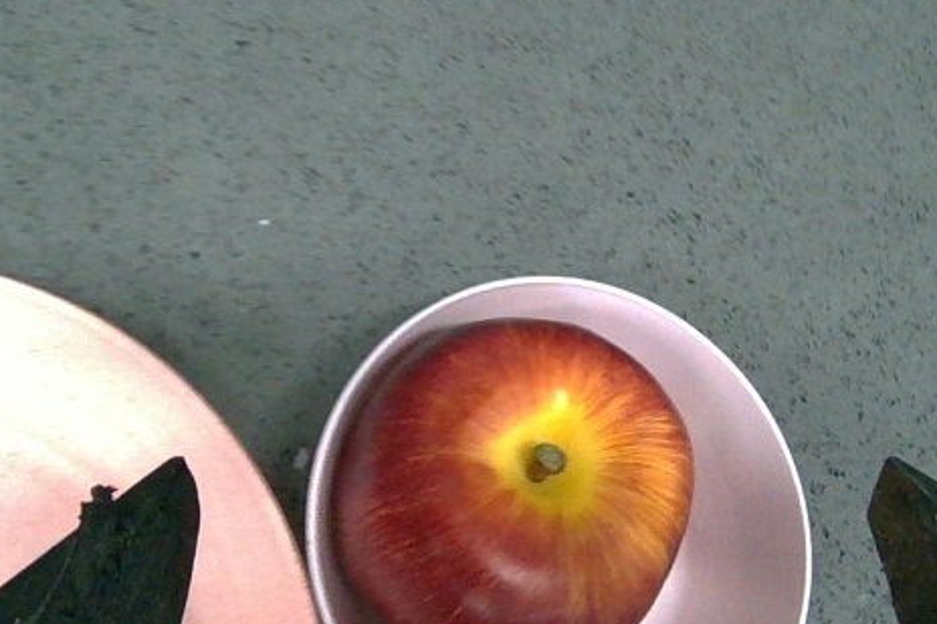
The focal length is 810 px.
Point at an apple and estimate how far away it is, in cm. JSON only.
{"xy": [513, 489], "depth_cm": 15.5}
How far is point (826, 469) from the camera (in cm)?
25.6
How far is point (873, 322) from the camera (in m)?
0.280
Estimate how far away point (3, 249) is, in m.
0.224
